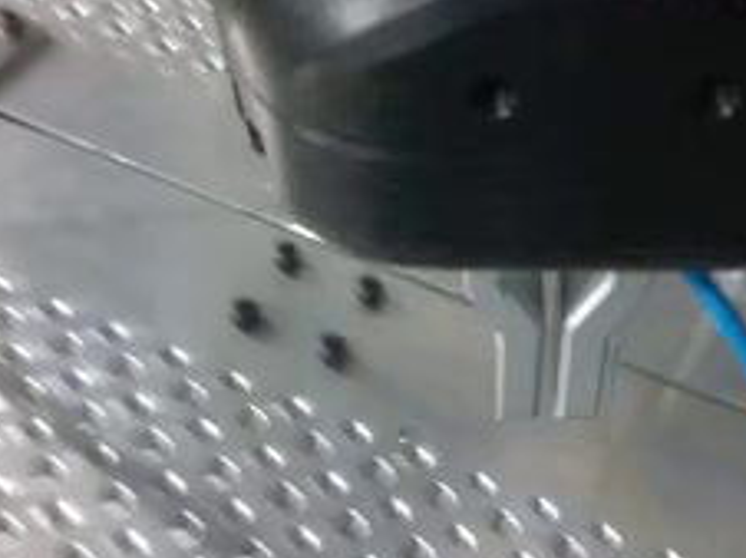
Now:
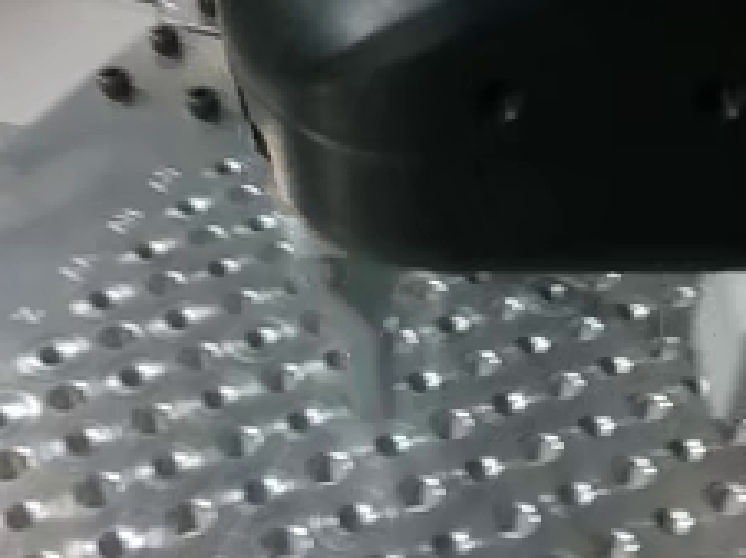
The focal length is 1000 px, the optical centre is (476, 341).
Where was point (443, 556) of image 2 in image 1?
out of view
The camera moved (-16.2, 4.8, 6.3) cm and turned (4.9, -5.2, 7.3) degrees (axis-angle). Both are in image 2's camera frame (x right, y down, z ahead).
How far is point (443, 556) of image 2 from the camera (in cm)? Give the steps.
Same point in image 1: out of view, so can't triangulate
Depth ≈ 19.5 cm
